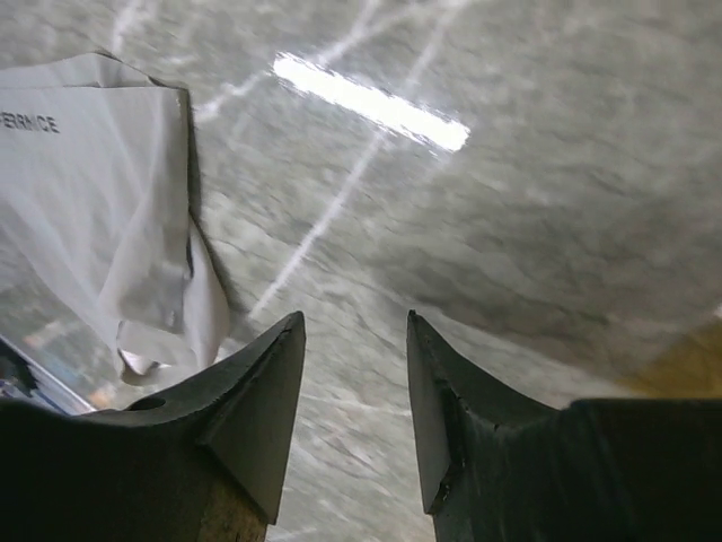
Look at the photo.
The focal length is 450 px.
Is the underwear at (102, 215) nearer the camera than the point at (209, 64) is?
No
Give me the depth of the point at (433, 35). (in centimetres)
Approx. 11.3 cm
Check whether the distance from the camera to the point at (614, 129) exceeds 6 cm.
Yes
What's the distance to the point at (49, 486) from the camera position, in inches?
Approx. 1.5 in
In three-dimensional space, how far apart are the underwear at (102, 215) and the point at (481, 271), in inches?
Approx. 8.2 in
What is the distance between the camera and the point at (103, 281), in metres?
Approx. 0.278 m
